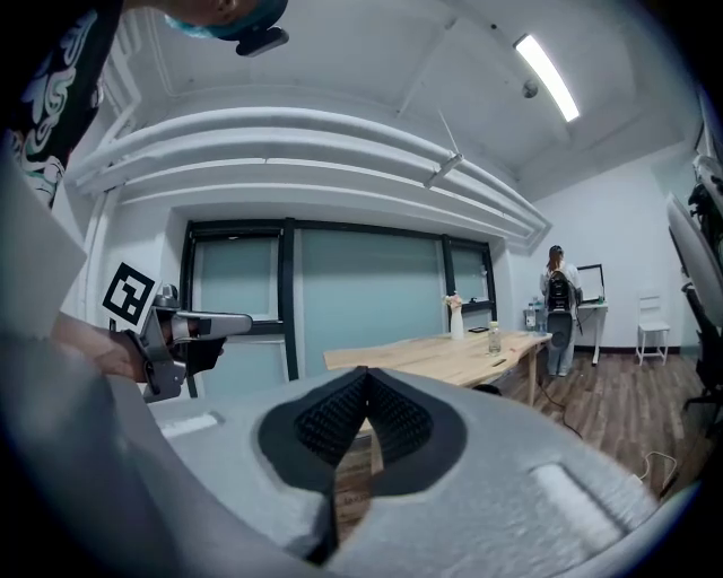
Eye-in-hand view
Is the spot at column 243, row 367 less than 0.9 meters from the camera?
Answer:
no
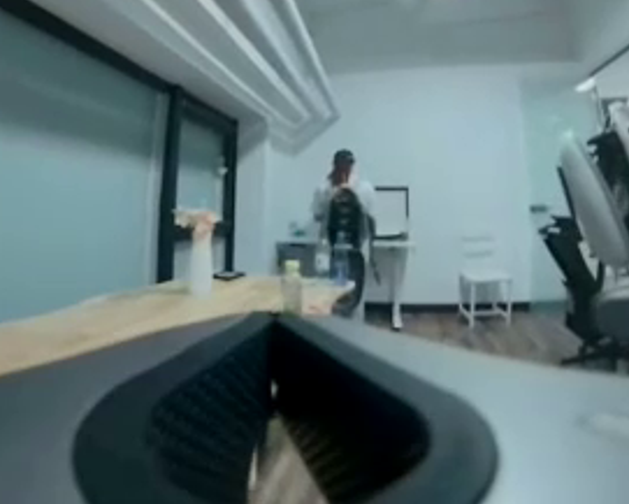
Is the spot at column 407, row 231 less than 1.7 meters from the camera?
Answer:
no
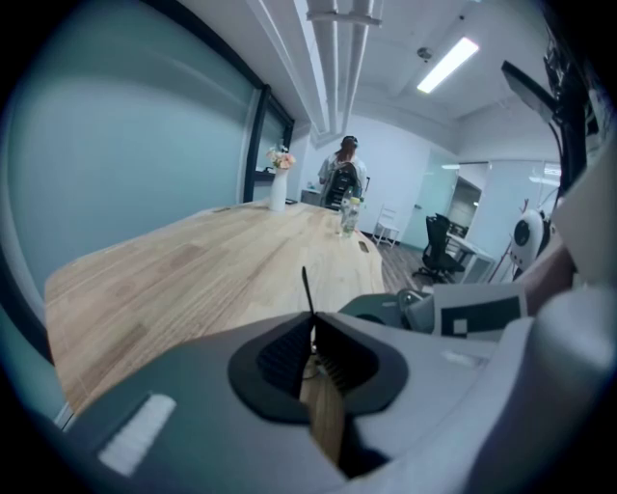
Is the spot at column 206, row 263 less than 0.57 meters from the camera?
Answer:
yes
